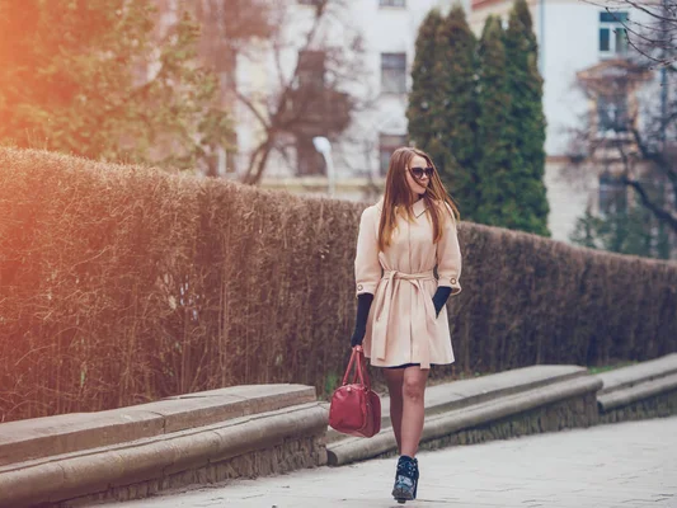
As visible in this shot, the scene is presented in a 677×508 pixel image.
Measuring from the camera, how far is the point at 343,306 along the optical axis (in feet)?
42.8

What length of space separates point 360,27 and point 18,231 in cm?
4548

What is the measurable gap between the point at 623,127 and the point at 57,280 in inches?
1514

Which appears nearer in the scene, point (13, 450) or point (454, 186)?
point (13, 450)

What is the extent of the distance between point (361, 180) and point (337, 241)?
4348 centimetres

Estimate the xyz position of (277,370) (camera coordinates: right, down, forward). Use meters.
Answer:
(-0.51, 0.96, 11.88)

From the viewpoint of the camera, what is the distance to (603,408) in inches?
637

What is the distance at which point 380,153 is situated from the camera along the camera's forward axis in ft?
185

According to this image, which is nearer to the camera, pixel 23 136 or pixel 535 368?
pixel 535 368

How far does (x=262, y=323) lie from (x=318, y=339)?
1212 millimetres

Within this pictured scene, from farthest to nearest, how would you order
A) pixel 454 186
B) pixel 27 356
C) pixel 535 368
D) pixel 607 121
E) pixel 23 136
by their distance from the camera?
pixel 607 121
pixel 454 186
pixel 23 136
pixel 535 368
pixel 27 356

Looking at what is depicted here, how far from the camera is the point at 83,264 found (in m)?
9.08

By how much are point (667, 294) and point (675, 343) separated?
1379 mm

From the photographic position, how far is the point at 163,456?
7995 millimetres

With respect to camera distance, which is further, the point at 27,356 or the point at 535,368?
the point at 535,368

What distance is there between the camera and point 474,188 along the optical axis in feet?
112

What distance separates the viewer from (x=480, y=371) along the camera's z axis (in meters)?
17.1

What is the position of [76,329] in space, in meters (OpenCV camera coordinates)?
(-1.66, 0.48, 9.09)

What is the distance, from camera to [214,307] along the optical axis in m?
10.8

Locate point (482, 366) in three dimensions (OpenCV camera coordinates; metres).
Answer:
(1.72, 1.34, 17.10)

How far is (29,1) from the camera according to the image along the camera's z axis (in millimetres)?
19309

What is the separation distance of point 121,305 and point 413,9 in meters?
50.5

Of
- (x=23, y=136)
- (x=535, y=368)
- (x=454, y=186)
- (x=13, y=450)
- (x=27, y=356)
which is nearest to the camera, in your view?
(x=13, y=450)
